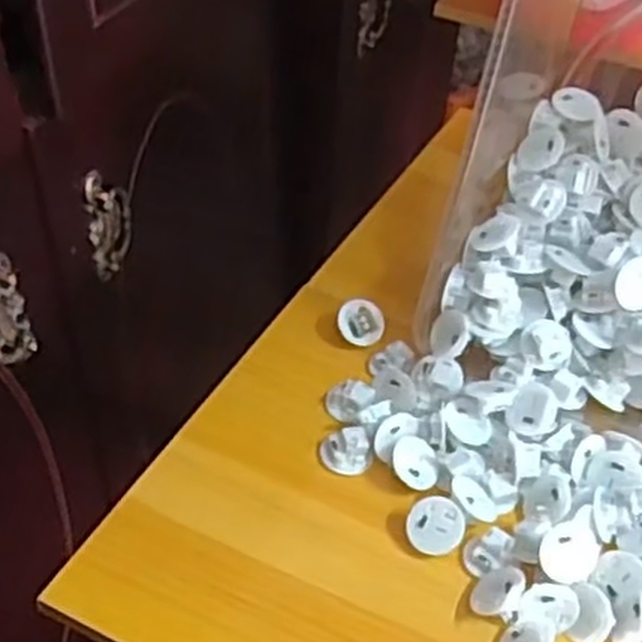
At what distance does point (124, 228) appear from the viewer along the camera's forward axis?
0.71 metres

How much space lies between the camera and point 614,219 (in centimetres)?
61.2

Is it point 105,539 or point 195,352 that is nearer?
point 105,539

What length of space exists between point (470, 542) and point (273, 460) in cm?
13.0

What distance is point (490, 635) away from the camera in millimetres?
495

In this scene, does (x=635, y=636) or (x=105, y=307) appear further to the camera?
(x=105, y=307)

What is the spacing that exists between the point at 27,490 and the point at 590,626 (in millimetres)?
439

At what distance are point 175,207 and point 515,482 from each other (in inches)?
14.36

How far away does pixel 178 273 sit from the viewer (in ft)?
2.62

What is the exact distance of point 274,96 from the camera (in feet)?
2.71

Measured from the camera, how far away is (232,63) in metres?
0.75

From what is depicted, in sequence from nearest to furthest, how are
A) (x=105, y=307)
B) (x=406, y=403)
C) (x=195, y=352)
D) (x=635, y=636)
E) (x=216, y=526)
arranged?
(x=635, y=636) → (x=216, y=526) → (x=406, y=403) → (x=105, y=307) → (x=195, y=352)

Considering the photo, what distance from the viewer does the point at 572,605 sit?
0.49 metres

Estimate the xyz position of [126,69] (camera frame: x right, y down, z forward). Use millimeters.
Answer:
(-126, -163, 628)

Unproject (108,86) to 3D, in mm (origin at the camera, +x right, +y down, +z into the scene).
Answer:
(-136, -151, 620)

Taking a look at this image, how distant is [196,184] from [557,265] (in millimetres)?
321

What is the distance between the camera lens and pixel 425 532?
52.6 cm

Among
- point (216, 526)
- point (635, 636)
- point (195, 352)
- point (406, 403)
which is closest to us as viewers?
point (635, 636)

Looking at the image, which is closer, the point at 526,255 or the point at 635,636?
the point at 635,636

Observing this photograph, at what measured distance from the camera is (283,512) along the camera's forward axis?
1.775ft

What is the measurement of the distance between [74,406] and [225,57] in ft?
0.96

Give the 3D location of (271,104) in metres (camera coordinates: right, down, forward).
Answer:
(-0.042, -0.188, 0.828)

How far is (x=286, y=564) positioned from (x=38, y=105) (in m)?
0.32
